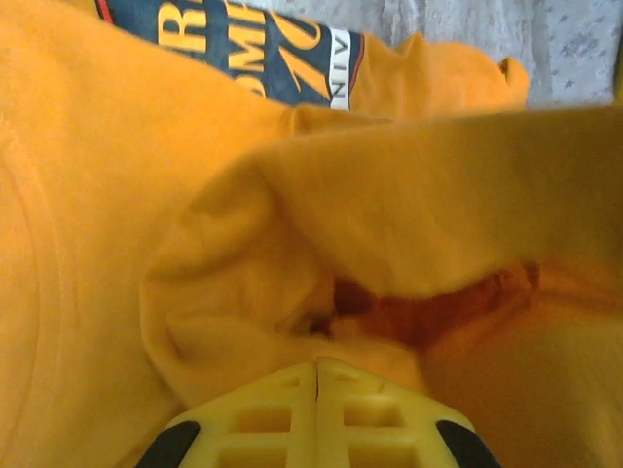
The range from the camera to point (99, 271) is 12.8cm.
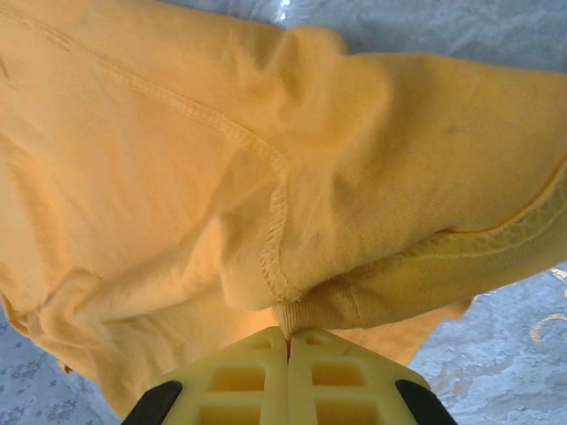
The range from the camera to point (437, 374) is 14.2cm.
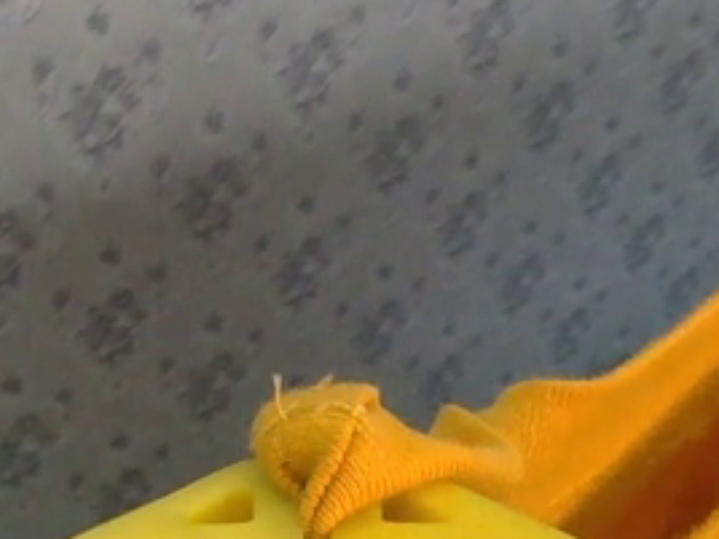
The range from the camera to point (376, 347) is 69.3cm.
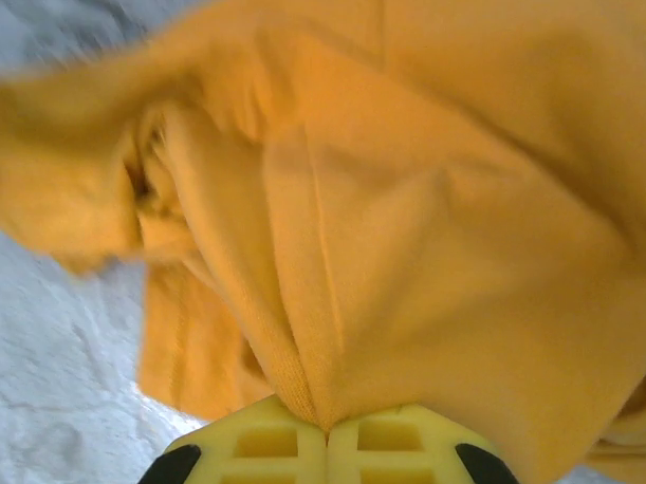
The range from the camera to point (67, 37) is 30.0cm.
